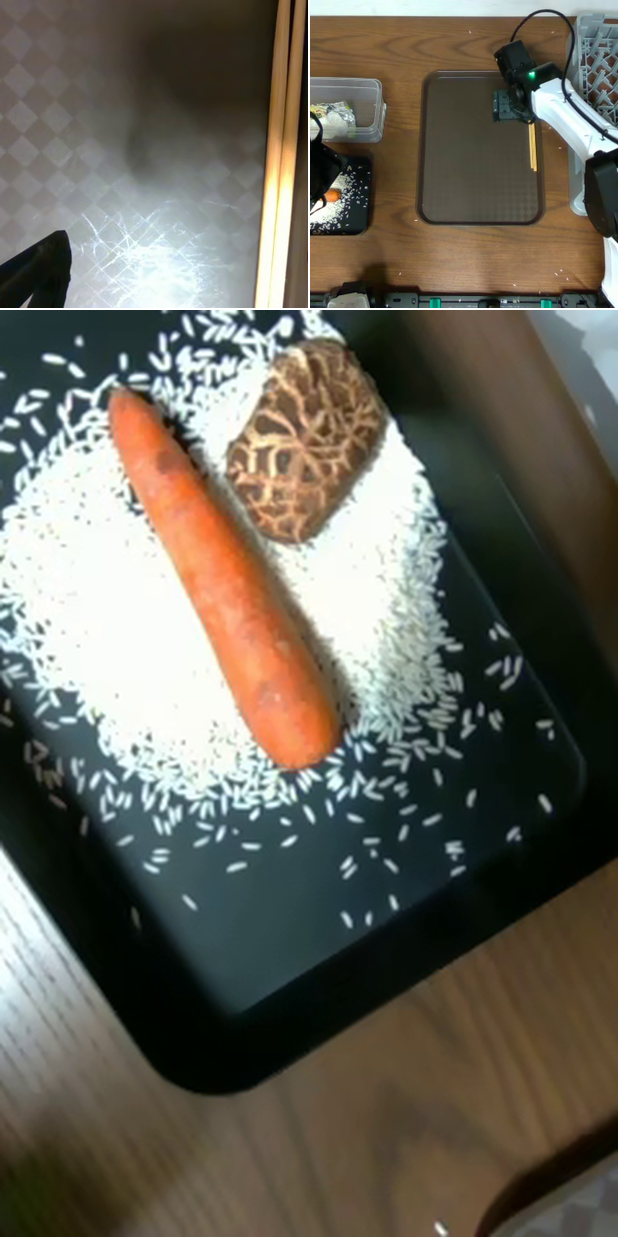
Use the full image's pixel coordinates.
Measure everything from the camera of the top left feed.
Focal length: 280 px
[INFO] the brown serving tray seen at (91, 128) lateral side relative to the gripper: left
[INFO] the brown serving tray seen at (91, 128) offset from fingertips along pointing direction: 6.3 cm
